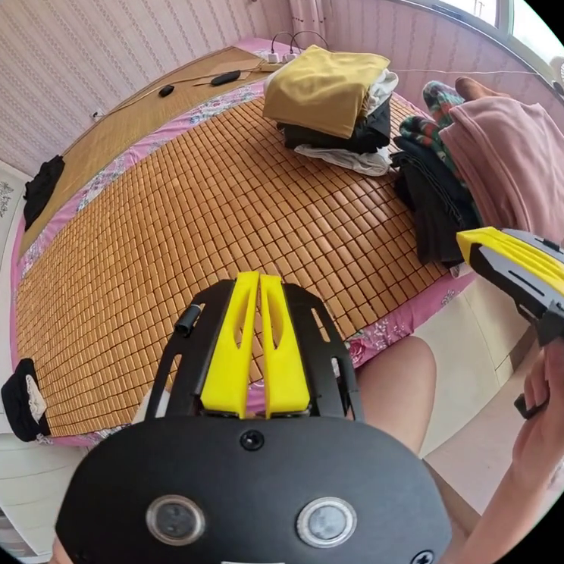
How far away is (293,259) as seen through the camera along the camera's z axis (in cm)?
42.6

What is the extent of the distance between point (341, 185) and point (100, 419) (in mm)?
884

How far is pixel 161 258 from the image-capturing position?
18.70 inches

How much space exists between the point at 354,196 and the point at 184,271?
42.1cm

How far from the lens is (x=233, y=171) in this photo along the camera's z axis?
0.512 metres

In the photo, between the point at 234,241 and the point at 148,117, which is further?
the point at 148,117

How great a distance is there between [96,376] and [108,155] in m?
0.958

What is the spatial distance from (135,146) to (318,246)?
34.22 inches

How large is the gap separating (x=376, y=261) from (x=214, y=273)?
0.334 metres

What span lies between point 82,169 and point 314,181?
1.208 meters

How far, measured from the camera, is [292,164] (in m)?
0.492

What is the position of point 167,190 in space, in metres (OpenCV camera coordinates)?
(-0.331, -0.267, 0.532)

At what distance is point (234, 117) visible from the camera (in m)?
0.586

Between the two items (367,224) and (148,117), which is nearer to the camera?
(367,224)

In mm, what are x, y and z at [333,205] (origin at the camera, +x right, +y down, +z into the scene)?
(116, -167, 445)

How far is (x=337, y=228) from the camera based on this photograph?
43.0 cm

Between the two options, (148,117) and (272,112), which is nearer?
(272,112)

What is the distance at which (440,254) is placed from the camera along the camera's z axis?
13.47 inches

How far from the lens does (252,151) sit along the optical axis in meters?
0.523

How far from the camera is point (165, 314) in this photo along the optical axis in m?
0.434

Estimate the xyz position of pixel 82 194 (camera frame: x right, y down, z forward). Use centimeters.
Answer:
(-88.8, -38.6, 63.5)
